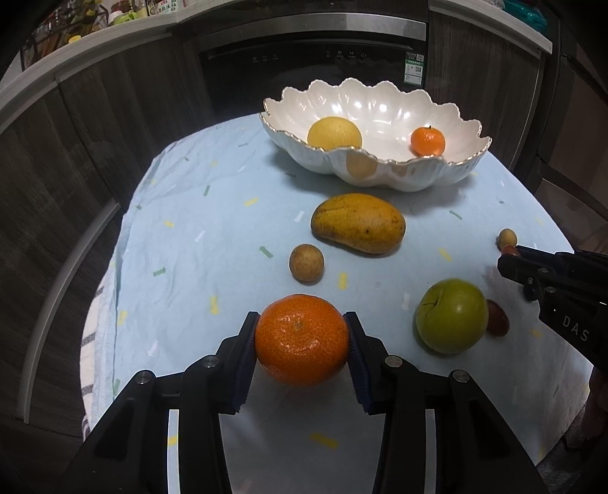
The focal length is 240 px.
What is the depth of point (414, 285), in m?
0.162
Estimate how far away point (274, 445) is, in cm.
10.5
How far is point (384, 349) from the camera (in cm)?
8.6
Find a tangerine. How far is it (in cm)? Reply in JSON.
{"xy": [300, 331], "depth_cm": 9.3}
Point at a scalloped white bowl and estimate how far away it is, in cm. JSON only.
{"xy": [385, 114], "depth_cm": 31.1}
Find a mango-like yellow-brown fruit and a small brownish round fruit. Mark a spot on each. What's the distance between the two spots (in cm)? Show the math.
Mango-like yellow-brown fruit: pixel (361, 222), depth ≈ 16.5 cm
Small brownish round fruit: pixel (307, 263), depth ≈ 15.8 cm
Gap across the image ≈ 5.0 cm
Depth gap = 16.5 - 15.8 = 0.7 cm
Total distance = √(gap across the image² + depth gap²) = √(5.0² + 0.7²) = 5.0 cm
